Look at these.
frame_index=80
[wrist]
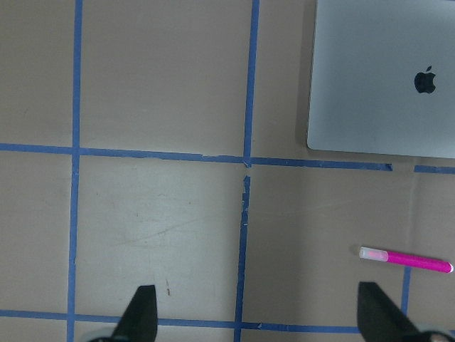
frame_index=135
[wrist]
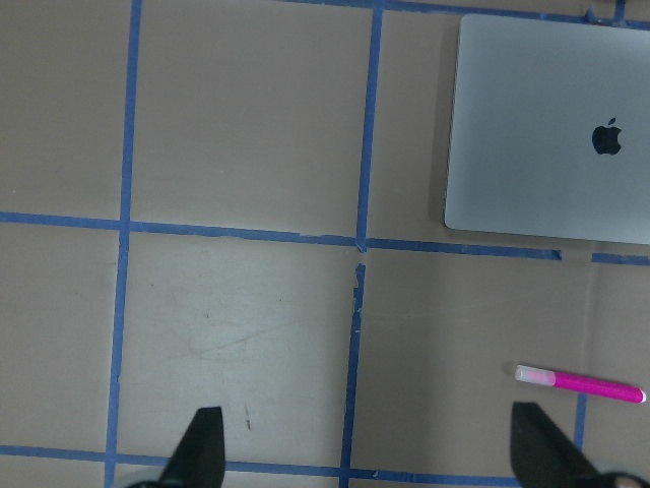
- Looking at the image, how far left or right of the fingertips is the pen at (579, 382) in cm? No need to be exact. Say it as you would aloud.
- Right by twenty-four centimetres
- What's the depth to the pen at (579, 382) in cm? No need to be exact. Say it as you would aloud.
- Forty-eight centimetres
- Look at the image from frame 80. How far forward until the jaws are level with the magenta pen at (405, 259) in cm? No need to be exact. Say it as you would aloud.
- Twenty-nine centimetres
